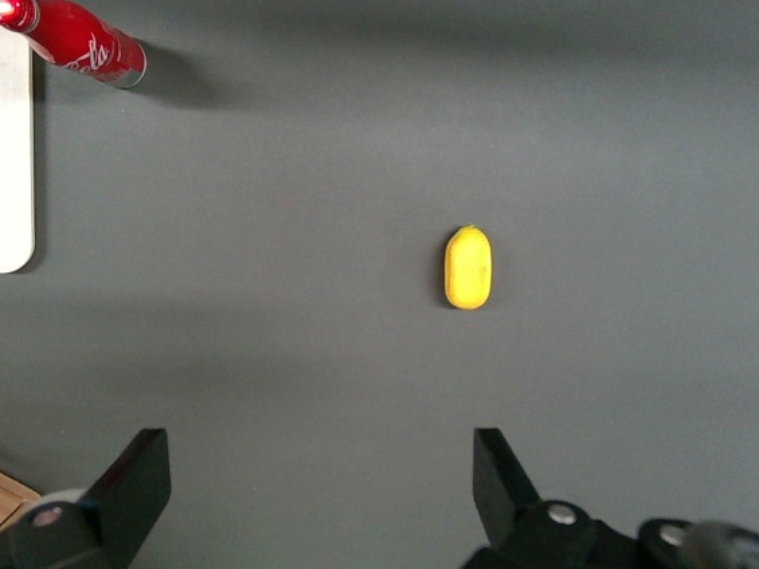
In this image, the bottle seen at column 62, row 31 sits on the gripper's left.
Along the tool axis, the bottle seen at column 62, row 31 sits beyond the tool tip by 26 cm.
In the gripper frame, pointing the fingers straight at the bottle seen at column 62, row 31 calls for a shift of 21 cm left and 20 cm up.
